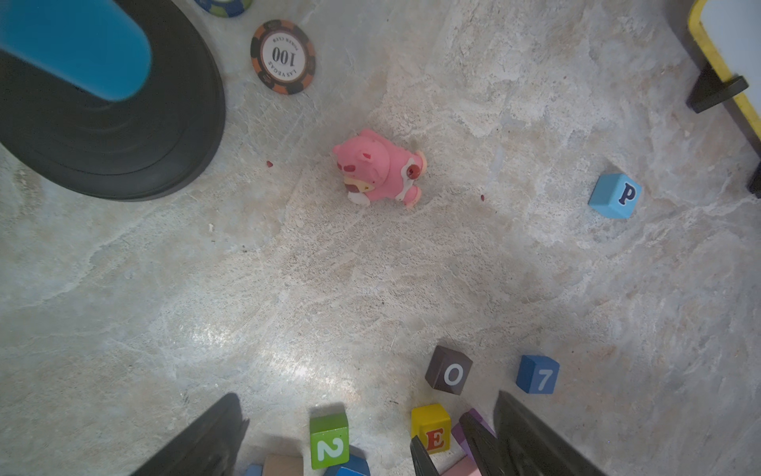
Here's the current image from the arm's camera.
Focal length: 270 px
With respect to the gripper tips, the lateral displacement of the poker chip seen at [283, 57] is 2.1 in to the left.
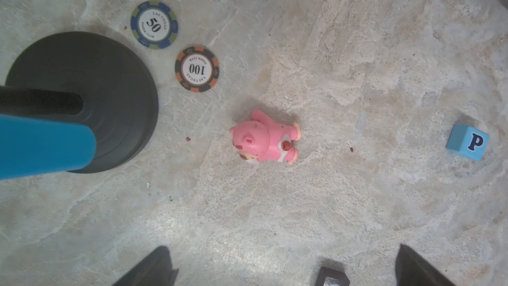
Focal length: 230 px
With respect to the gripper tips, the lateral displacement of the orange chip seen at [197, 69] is 3.2 in to the left.
